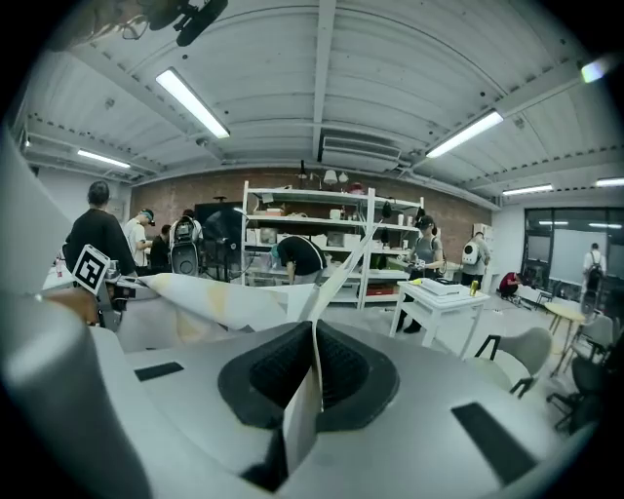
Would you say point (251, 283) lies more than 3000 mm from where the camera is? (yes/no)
No
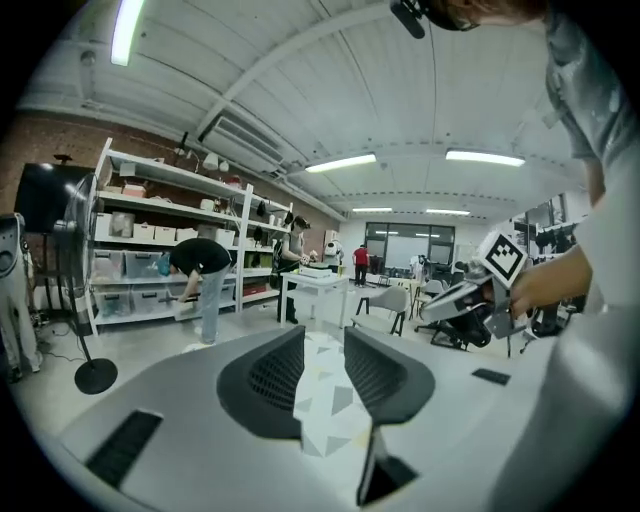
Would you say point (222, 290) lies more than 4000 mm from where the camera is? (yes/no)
No
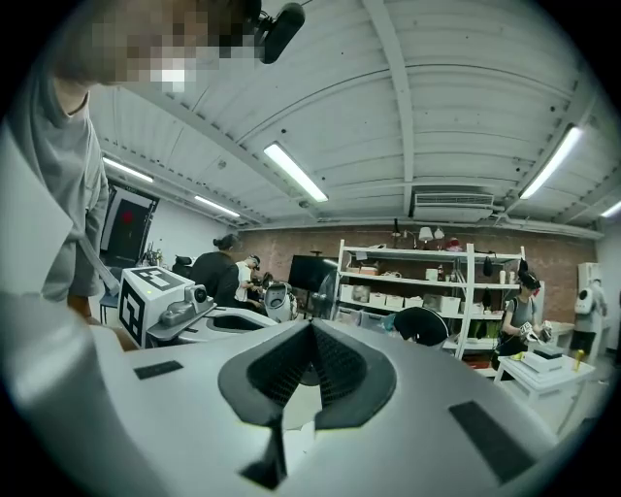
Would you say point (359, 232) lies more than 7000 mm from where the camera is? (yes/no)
No
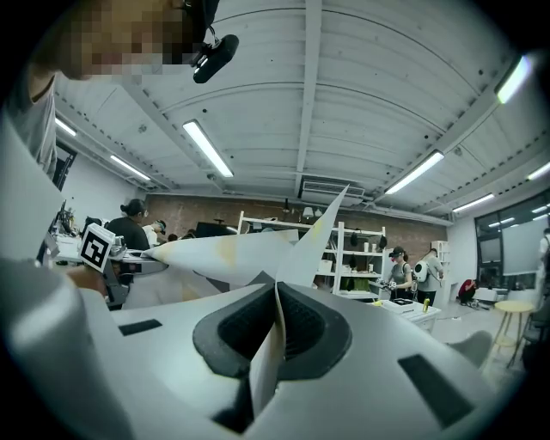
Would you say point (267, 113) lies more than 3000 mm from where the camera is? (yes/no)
No
